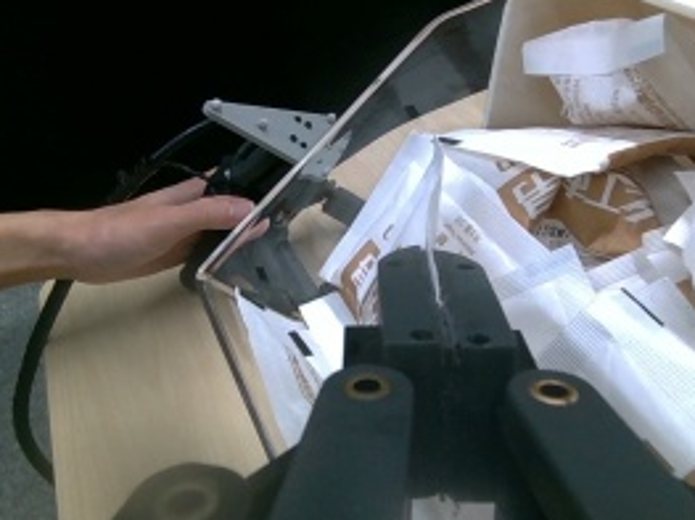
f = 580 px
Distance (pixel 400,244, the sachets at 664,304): 6.1 centimeters
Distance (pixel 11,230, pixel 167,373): 13.2 centimeters
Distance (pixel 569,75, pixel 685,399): 9.0 centimeters
